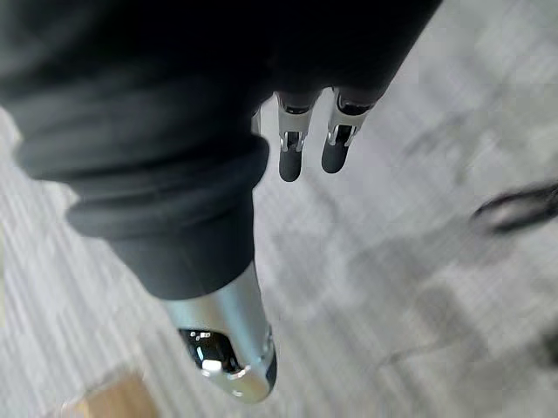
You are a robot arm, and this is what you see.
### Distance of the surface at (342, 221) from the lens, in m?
roughly 0.535 m

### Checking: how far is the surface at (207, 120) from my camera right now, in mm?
roughly 46 mm

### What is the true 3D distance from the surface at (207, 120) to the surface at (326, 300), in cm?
roughly 55.3 cm

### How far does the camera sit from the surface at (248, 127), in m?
roughly 0.056 m

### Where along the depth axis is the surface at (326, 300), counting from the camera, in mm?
roughly 553 mm

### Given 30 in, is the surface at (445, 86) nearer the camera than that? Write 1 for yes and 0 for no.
1

